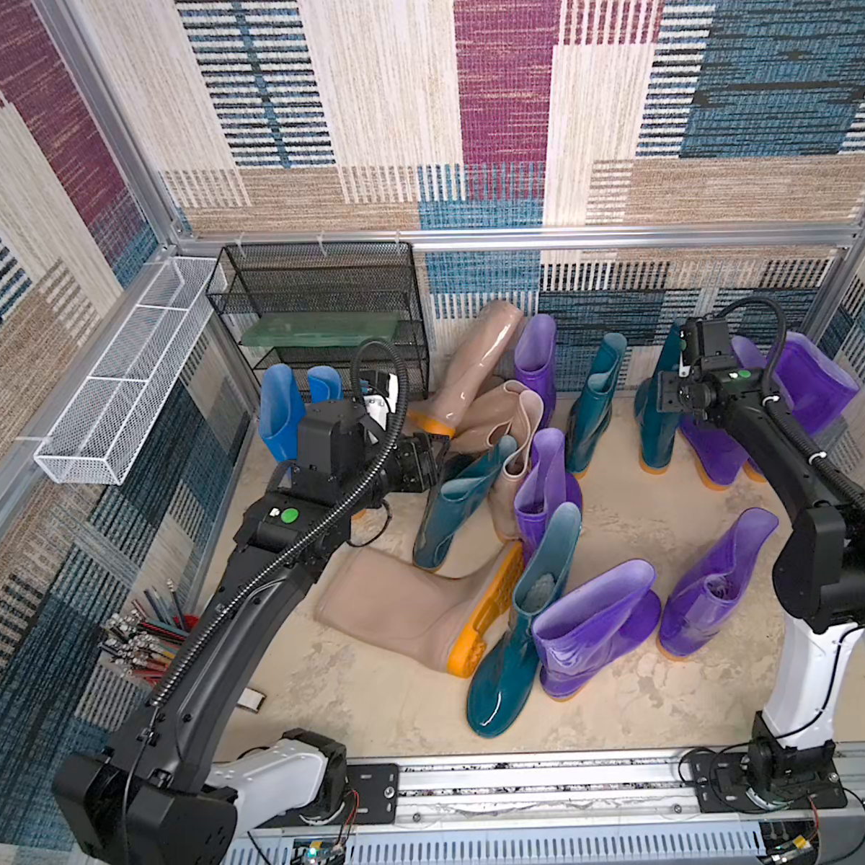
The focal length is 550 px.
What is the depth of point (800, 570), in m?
0.544
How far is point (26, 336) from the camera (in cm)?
66.4
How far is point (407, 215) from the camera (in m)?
0.939
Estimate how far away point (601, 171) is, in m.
0.889
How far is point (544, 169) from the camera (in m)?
0.884
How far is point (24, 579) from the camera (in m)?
0.657
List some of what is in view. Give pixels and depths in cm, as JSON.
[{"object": "white wire mesh basket", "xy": [96, 438], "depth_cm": 71.3}, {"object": "bundle of pens", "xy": [129, 637], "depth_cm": 72.7}, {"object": "teal boot front", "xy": [504, 682], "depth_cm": 79.2}, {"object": "black wire mesh shelf", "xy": [355, 310], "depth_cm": 109.7}, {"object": "green tray on shelf", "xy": [267, 329], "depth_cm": 100.5}, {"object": "beige boot lying front", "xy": [430, 620], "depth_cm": 86.1}]
